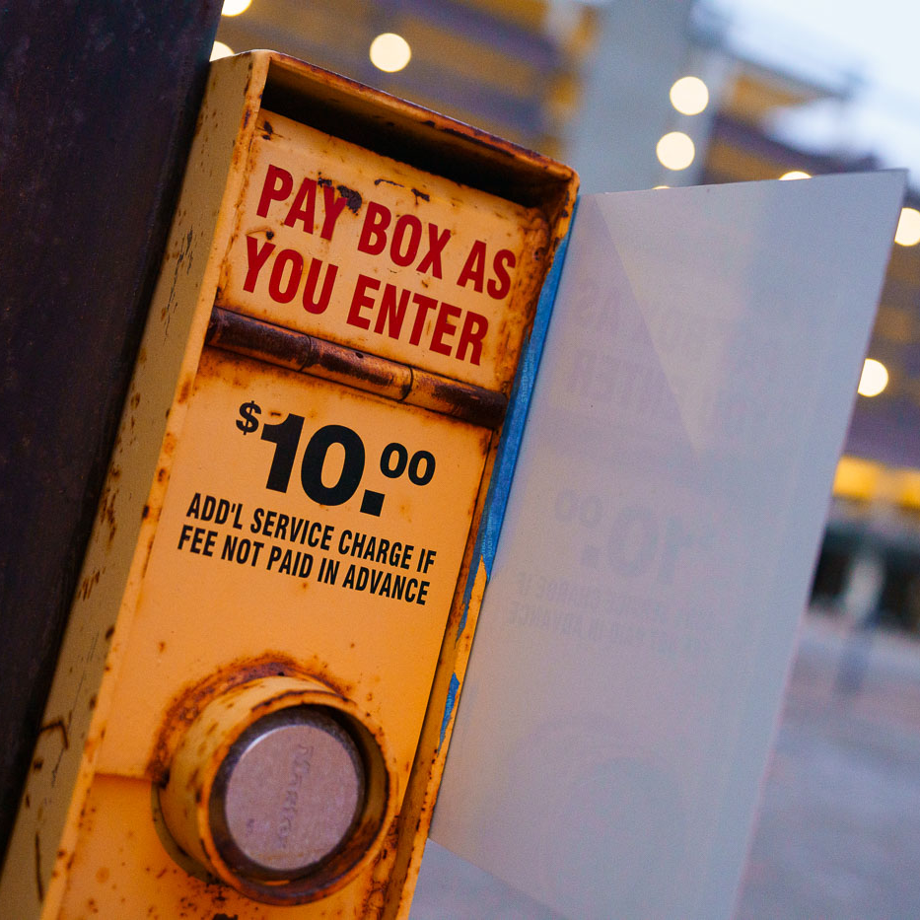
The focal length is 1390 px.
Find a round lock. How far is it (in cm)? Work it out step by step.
Pixel: (277, 789)
Edges: (159, 795), (388, 786)
Span in the image = √((388 − 159)² + (795 − 786)²) = 229 px
Physical span ≈ 6.0 cm
Depth = focal length × physical span / span in the image = 1390 × 6.0 / 229 = 36.4 cm
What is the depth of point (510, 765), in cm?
40.9
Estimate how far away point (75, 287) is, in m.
0.39
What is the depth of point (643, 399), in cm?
40.1
